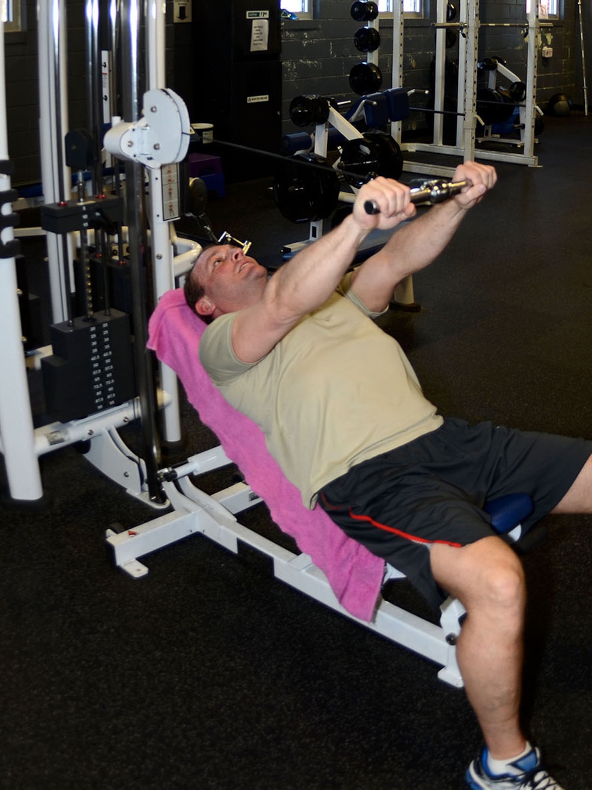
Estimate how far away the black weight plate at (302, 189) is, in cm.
424.6
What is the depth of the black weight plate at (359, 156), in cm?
511.7
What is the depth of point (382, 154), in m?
5.188
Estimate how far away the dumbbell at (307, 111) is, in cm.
471.5
